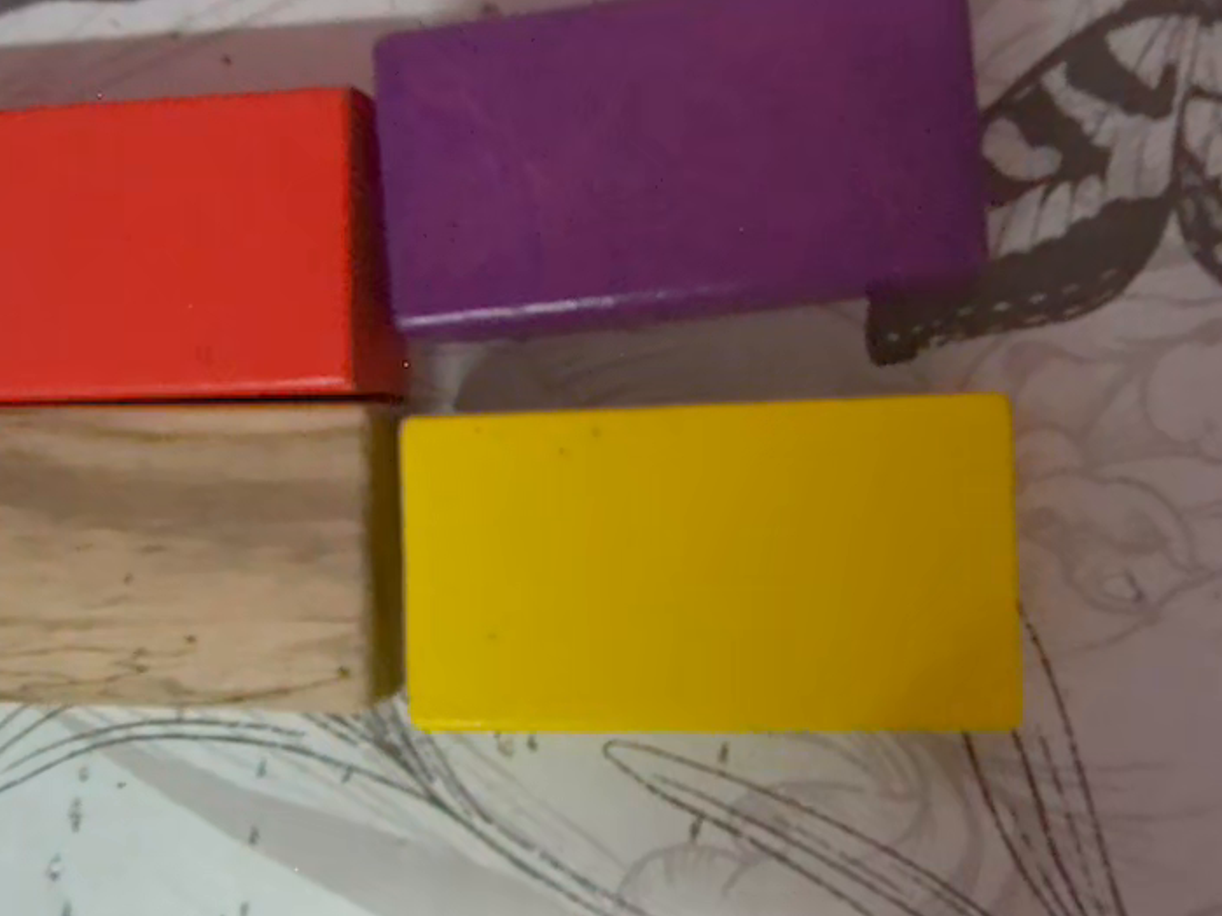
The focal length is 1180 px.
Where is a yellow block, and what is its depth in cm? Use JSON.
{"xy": [710, 570], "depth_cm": 11.4}
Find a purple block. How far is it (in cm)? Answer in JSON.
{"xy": [722, 147], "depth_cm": 11.4}
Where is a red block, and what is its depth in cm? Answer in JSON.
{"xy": [116, 250], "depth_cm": 12.4}
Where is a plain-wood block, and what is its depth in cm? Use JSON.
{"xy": [93, 556], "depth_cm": 12.5}
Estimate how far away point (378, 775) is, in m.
0.137
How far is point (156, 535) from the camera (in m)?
0.124
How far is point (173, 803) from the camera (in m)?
0.141
